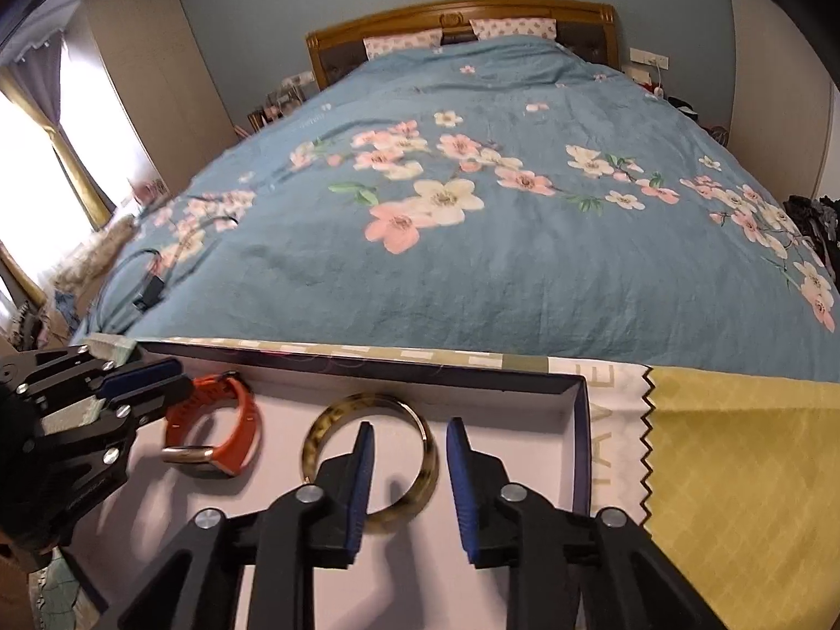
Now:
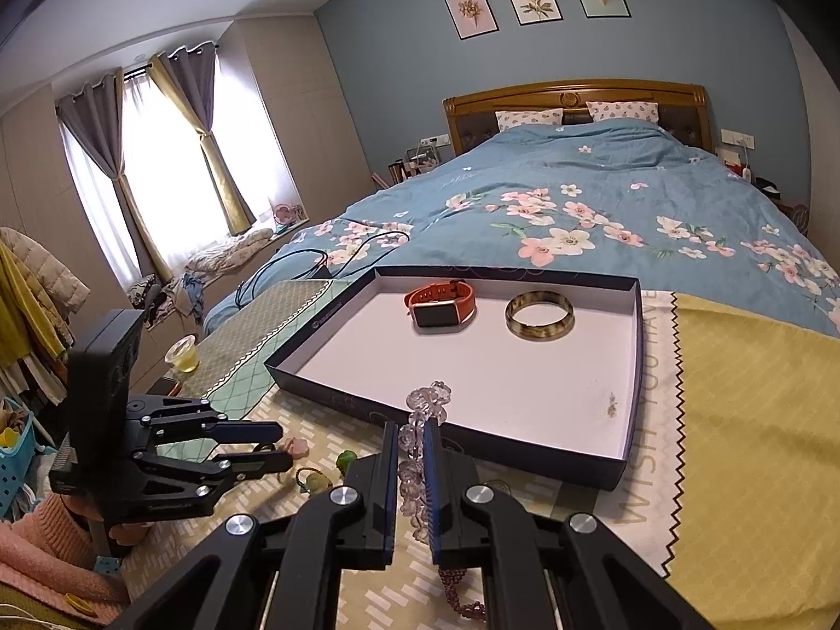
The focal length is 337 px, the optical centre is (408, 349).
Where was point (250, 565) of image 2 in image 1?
on the gripper
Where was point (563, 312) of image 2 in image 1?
[418, 446]
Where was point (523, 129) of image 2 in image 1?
[395, 54]
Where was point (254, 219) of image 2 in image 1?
[115, 207]
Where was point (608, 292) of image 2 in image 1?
[514, 395]
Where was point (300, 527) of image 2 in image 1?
on the gripper
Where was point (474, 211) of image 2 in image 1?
[313, 167]
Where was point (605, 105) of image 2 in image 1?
[493, 23]
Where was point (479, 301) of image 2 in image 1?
[271, 411]
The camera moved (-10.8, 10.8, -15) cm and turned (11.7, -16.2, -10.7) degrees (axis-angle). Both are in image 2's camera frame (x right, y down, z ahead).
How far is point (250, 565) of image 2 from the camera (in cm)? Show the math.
In image 1: it moves with the camera, so can't triangulate
Depth ≈ 5.7 cm
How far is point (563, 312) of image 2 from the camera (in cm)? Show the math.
In image 1: (418, 446)
Lens distortion: too large to triangulate
Depth ≈ 28.1 cm
